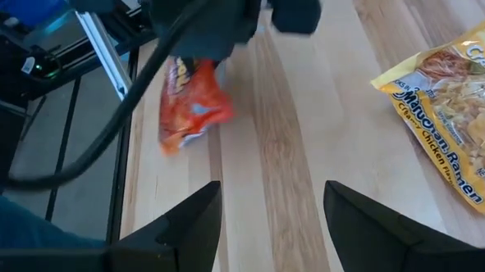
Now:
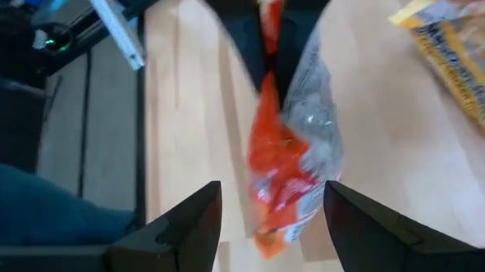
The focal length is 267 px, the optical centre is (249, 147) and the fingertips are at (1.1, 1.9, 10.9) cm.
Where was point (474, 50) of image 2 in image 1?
[447, 120]
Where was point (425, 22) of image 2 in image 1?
[402, 90]
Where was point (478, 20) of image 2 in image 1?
[449, 94]
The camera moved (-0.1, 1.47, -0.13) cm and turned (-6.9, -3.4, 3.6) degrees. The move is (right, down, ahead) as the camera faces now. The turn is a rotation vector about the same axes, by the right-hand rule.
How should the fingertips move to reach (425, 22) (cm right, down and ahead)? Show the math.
Match in image 1: (402, 90)
Lens distortion: small, but there's too little parallax to triangulate reliably
Depth ≈ 18.8 cm
Right of the camera ≈ 12.6 cm
Down from the camera ≈ -9.0 cm
Offset = (right, down, depth) − fingertips = (12.6, -9.0, 18.8) − (1.1, 1.9, 10.9) = (11.5, -10.9, 7.9) cm
Between the fingers? no
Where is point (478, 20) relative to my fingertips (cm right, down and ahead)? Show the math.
Match in image 1: (449, 94)
Lens distortion: small
Without the rotation = (449, 94) rotated by (6.9, 3.4, -3.6) degrees = (478, 42)
Disparity in y = 42 − 20 = 22 px
Pixels from centre = 42 − 147 = -105 px
Depth = (focal length × move down − pixels from centre × move ahead) / disparity = (267 × 1.47 − (-105) × (-0.13)) / 22 = (392.49 − 13.65) / 22 = 378.84 / 22 = 17.2 cm
Right of the camera ≈ 15.0 cm
Down from the camera ≈ -8.3 cm
Offset = (right, down, depth) − fingertips = (15.0, -8.3, 17.2) − (1.1, 1.9, 10.9) = (13.9, -10.2, 6.3) cm
Between the fingers? no
